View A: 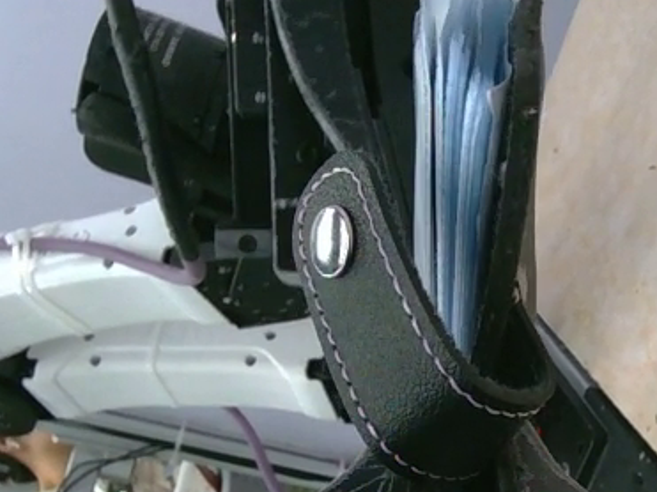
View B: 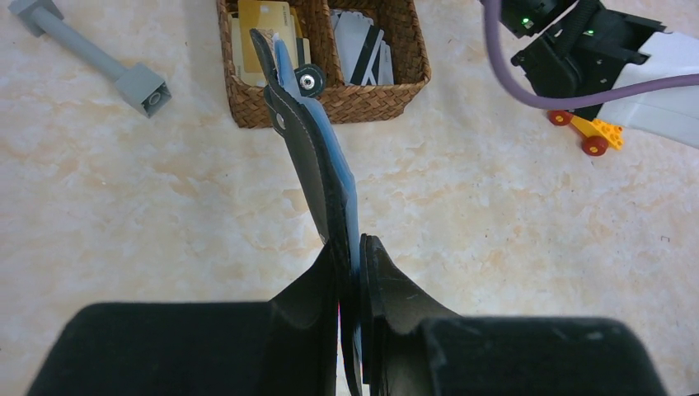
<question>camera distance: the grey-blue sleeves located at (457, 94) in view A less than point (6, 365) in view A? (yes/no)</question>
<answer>Yes</answer>
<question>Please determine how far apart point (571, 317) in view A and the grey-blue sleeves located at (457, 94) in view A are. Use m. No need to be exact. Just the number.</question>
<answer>0.42</answer>
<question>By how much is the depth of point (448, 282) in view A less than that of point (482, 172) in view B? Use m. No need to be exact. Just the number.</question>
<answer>0.31</answer>
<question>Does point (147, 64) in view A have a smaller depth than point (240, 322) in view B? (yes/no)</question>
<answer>No</answer>
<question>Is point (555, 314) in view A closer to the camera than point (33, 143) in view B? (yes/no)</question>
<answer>No</answer>
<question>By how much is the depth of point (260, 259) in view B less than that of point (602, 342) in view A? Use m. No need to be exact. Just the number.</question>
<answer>0.11</answer>
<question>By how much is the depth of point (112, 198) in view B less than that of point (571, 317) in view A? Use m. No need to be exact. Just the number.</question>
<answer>0.19</answer>
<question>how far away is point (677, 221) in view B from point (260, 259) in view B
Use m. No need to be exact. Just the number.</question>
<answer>0.58</answer>
